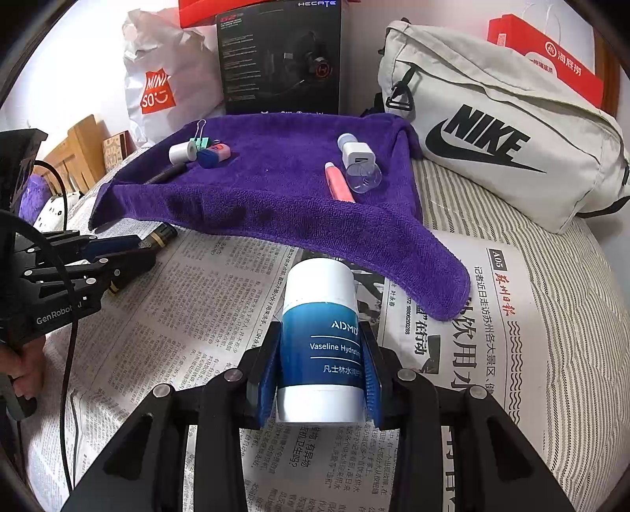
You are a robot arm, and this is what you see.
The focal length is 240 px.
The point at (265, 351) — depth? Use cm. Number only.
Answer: 8.8
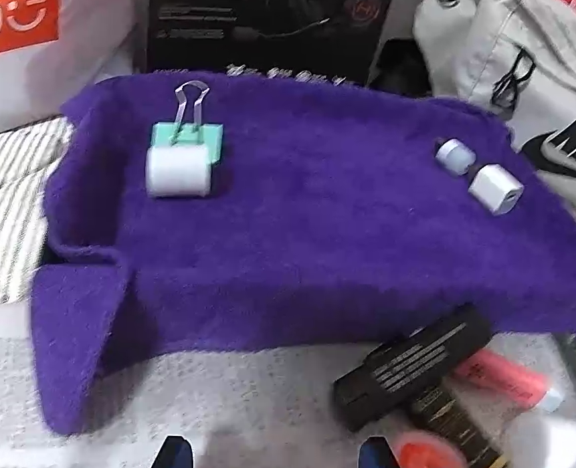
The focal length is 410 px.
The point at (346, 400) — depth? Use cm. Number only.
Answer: 13.7
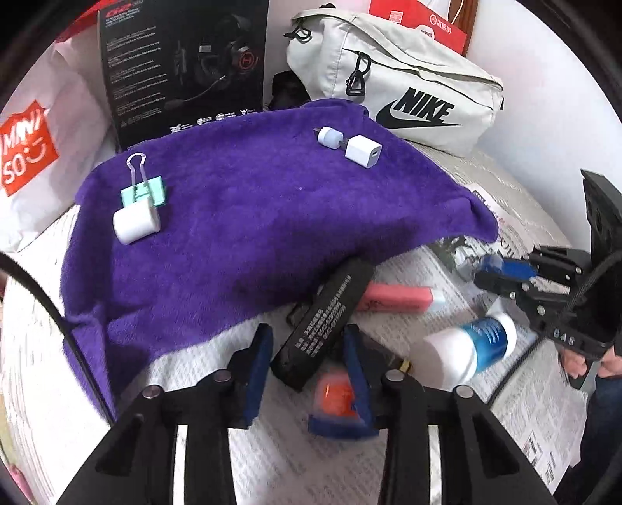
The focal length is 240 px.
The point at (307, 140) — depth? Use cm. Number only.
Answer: 25.5
